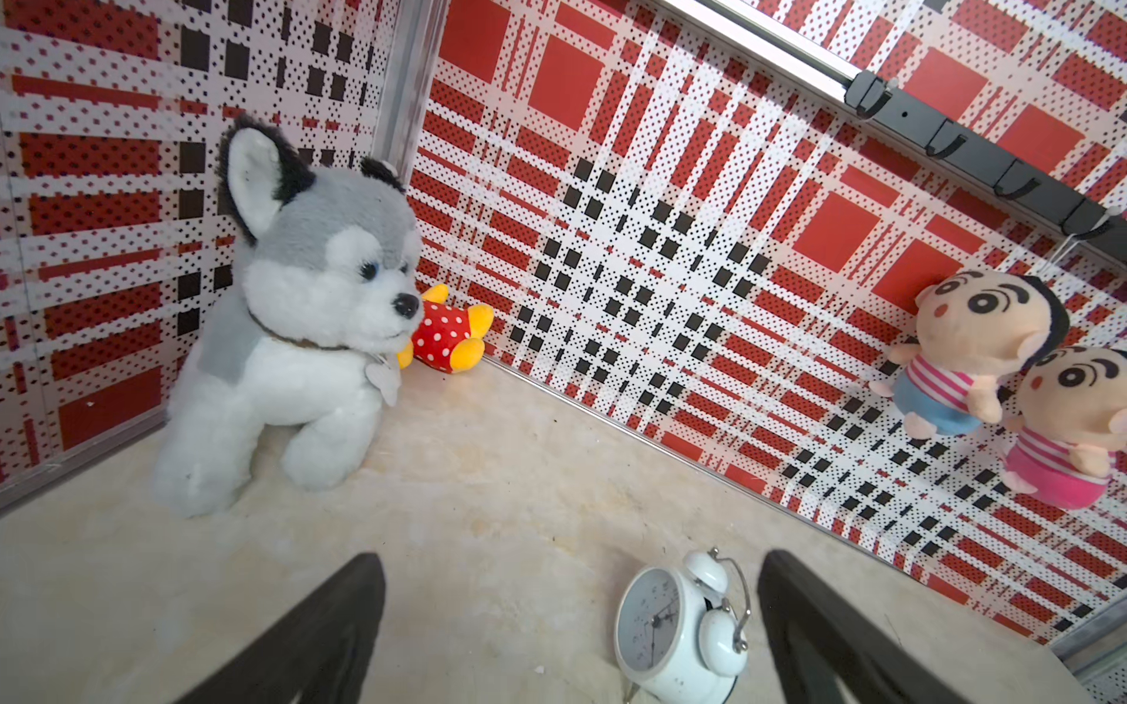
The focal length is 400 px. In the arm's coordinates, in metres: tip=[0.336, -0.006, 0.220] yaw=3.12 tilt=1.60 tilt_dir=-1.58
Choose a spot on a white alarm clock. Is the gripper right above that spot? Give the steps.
White alarm clock: at (678, 632)
Spot straight below the gripper: below the image
Gap right in the image ≈ 0.140 m
Gap up in the image ≈ 0.096 m
Image right, in the arm's axes = (cos(yaw), sin(yaw)) = (cos(3.12), sin(3.12)) = (-1.000, 0.022)
Image up, in the arm's axes = (-sin(yaw), cos(yaw)) = (-0.022, -1.000)
Move = gap right * image right + gap up * image up = 0.140 * (-1.000, 0.022) + 0.096 * (-0.022, -1.000) = (-0.142, -0.093) m
New position = tip + move = (0.336, -0.006) + (-0.142, -0.093) = (0.194, -0.099) m
Length of the move = sqrt((-0.142)^2 + (-0.093)^2) = 0.170 m
Lined up (within 0.02 m)? 0.170 >= 0.02, so no
